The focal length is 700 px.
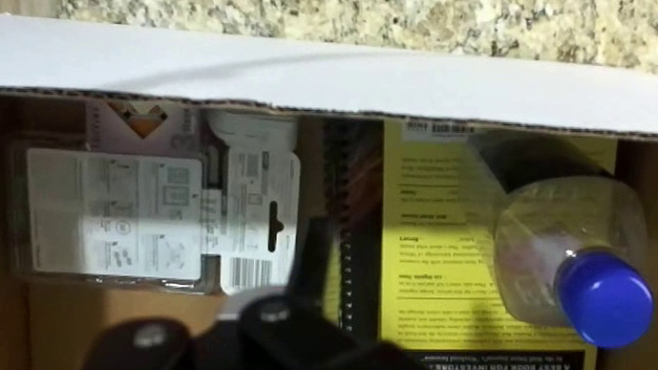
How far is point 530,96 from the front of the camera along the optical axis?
0.809ft

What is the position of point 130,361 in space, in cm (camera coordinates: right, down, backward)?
(-2.8, 2.5, -10.5)

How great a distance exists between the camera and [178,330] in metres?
0.114

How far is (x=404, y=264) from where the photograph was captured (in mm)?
431

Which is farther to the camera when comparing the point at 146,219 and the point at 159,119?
the point at 146,219

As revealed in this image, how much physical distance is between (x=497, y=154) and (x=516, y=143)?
0.015m

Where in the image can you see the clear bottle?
[563,234]

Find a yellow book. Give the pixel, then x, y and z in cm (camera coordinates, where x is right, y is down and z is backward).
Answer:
[443, 262], at (7.1, 4.8, -43.0)

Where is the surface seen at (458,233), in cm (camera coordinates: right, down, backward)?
(8.0, 3.0, -42.4)

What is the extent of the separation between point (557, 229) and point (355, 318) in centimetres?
21.6

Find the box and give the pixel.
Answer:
[358,76]

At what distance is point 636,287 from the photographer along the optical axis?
9.42 inches

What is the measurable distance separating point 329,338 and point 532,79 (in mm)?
234

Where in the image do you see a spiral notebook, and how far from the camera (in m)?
(350, 214), 0.449 m

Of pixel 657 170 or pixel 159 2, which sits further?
pixel 159 2

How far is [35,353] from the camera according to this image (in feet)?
1.606

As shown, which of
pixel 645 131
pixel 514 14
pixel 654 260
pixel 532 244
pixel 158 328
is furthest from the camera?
pixel 514 14

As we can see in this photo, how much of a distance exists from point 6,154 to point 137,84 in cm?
26.2

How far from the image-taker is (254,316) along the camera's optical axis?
11.6 cm

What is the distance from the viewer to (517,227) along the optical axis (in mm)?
283

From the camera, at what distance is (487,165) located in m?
0.338
